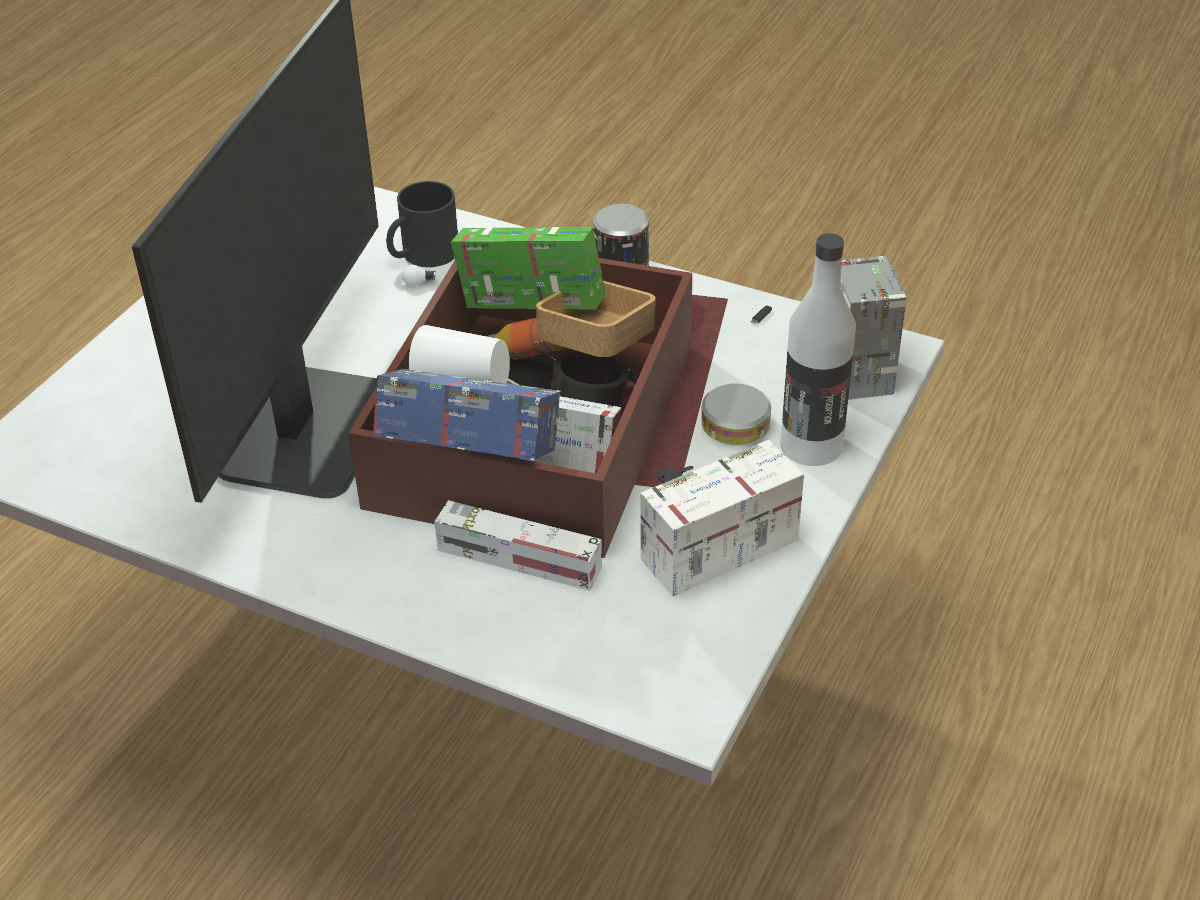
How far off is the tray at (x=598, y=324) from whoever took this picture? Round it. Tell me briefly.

Estimated at 6 ft.

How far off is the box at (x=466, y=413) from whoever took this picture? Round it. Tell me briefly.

Estimated at 6 ft.

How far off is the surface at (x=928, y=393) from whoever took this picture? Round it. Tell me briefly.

Estimated at 10 ft.

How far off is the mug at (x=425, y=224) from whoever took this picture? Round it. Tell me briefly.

Estimated at 7 ft.

